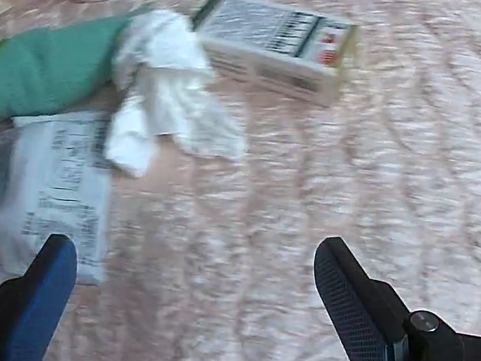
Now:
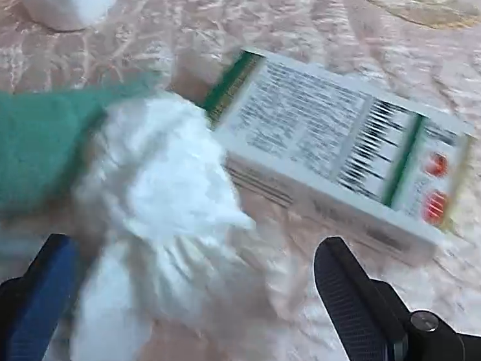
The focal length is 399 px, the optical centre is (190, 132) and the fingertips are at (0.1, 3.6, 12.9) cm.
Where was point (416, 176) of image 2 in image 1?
[315, 43]
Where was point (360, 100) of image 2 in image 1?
[283, 12]
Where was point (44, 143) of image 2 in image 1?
[88, 49]
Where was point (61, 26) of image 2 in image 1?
out of view
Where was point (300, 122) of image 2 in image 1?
[246, 24]
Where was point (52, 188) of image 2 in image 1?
[95, 74]
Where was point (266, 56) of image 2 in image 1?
out of view
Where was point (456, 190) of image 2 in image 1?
[343, 50]
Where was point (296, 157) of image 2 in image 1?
[243, 40]
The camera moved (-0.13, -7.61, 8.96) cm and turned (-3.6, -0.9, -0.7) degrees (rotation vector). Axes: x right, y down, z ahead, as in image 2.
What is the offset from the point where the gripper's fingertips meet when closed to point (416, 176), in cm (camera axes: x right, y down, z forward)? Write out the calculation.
In image 1: (315, 43)
Lens distortion: too large to triangulate
Depth ≈ 11.7 cm
Right of the camera ≈ 7.5 cm
Down from the camera ≈ 1.5 cm
Offset = (right, down, depth) - fingertips = (7.5, 1.5, 11.7) - (0.1, 3.6, 12.9) = (7.4, -2.1, -1.2) cm
Would closing now pinch that exact spot? no
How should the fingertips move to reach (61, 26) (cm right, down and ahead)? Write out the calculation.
In image 1: out of view, so can't triangulate
Depth ≈ 25.2 cm
Right of the camera ≈ -8.6 cm
Down from the camera ≈ -7.1 cm
Offset = (right, down, depth) - fingertips = (-8.6, -7.1, 25.2) - (0.1, 3.6, 12.9) = (-8.7, -10.7, 12.3) cm
Would closing now pinch that exact spot? no
